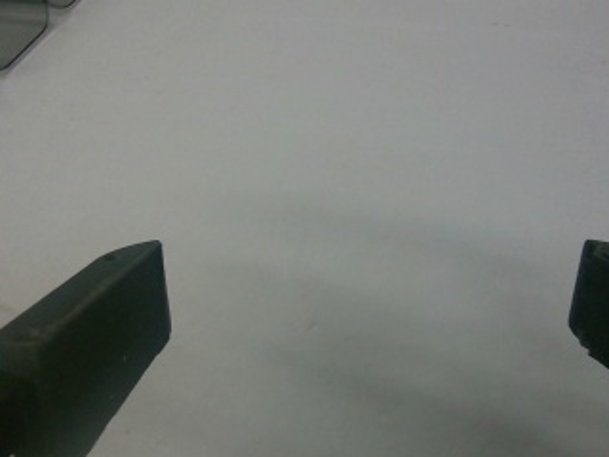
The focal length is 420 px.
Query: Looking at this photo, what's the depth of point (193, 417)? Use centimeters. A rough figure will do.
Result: 13cm from the camera.
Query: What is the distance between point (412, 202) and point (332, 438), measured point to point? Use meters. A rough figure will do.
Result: Close to 0.09m.
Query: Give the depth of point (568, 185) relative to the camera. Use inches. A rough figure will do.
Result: That's 6in.
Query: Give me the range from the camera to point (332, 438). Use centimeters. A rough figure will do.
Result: I'd estimate 12cm.
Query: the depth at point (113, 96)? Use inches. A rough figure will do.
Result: Close to 9in.
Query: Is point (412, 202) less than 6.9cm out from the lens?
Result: no
